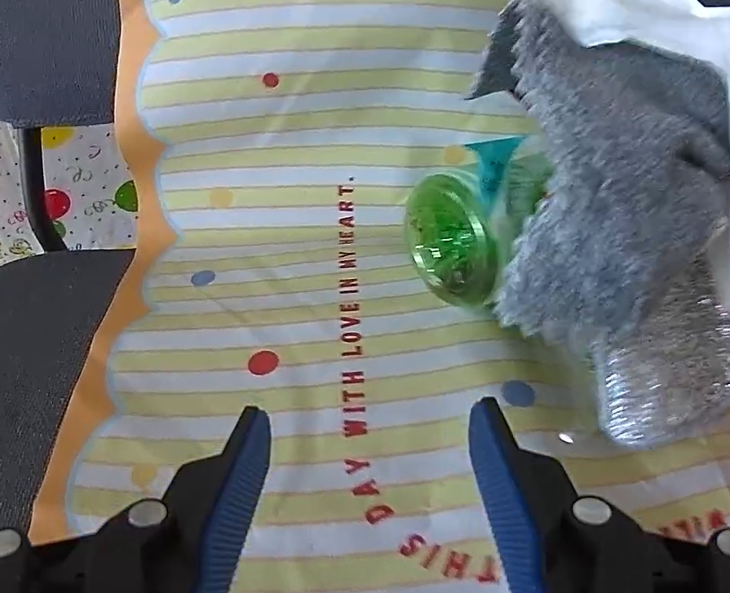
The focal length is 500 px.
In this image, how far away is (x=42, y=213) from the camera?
334mm

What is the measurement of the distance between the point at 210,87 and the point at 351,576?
0.838ft

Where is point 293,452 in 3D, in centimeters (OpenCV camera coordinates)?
(-2.9, 6.3, 19.5)

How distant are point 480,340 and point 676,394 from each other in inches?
3.71

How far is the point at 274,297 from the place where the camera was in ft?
0.89

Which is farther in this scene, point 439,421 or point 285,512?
point 439,421

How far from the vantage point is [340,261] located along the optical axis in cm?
29.4

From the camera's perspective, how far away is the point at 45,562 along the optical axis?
64 millimetres

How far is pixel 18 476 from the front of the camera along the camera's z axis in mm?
177

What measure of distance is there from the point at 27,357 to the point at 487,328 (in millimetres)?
247

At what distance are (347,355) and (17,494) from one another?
0.557ft

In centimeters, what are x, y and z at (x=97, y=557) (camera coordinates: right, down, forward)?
(-4.2, 4.1, 6.3)

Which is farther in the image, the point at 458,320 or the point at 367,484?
the point at 458,320

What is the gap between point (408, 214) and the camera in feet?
0.80

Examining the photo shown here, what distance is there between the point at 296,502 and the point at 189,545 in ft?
0.37

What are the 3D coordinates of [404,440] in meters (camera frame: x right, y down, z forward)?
(0.016, 0.057, 0.195)

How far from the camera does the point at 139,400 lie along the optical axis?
8.53 inches

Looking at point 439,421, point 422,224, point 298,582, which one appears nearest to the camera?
point 298,582

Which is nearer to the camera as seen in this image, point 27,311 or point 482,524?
point 482,524

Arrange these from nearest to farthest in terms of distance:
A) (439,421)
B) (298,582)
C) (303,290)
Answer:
(298,582)
(439,421)
(303,290)

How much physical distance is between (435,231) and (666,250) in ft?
0.37

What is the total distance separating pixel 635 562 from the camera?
6.1cm

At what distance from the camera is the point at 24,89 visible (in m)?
0.26
